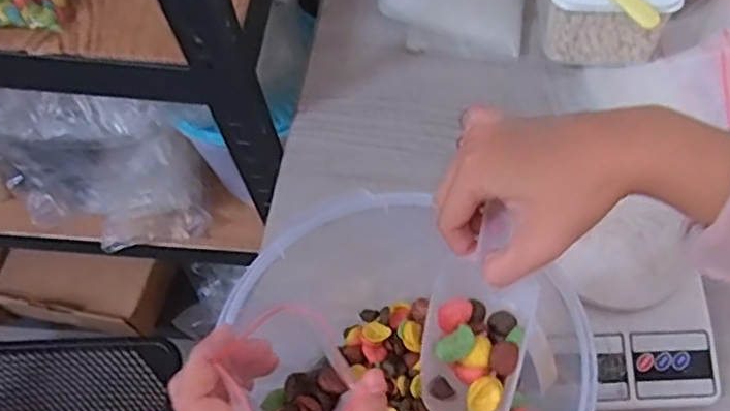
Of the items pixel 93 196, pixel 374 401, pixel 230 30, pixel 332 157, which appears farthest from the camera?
pixel 93 196

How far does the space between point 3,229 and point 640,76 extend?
0.872 metres

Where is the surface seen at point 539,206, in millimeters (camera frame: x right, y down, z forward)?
(83, 1, 297)

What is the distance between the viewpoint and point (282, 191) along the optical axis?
63.9 centimetres

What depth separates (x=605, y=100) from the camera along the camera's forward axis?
0.665 m

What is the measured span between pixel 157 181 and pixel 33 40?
0.303 meters

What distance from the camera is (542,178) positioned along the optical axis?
29.5cm

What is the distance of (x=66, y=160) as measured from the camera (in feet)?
3.043

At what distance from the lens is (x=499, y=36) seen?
710 mm

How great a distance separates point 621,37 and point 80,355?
100.8 cm

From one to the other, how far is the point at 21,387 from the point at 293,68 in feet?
2.905

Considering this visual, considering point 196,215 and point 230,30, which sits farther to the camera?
point 196,215

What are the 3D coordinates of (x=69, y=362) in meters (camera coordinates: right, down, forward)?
(-0.498, 0.279, 1.197)

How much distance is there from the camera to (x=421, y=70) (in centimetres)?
69.3

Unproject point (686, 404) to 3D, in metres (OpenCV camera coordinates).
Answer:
(0.266, 0.163, 0.490)

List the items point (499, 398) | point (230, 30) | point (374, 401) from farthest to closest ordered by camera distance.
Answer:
point (230, 30), point (499, 398), point (374, 401)

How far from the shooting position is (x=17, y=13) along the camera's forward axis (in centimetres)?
63.1

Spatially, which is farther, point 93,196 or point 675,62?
point 93,196

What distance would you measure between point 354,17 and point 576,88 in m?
0.246

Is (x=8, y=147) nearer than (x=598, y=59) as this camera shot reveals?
No

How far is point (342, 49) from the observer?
0.714 m

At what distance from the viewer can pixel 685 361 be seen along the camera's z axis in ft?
1.636

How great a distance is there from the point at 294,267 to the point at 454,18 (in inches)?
13.23
